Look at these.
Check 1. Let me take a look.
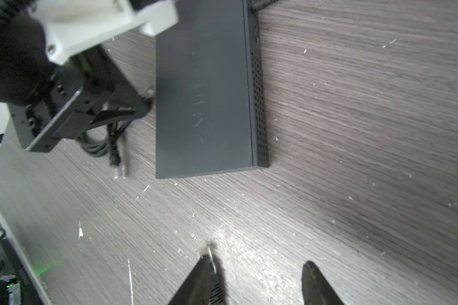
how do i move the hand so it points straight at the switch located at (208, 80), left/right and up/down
Left: 1.5 inches, then up: 2.2 inches
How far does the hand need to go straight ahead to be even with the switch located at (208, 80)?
Approximately 4.8 inches
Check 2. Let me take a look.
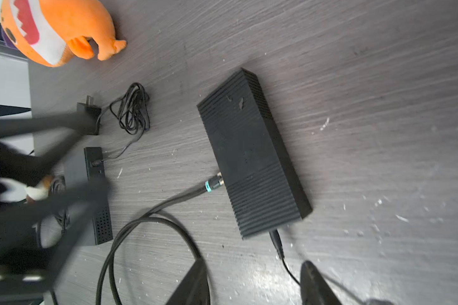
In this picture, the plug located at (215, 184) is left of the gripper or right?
Left
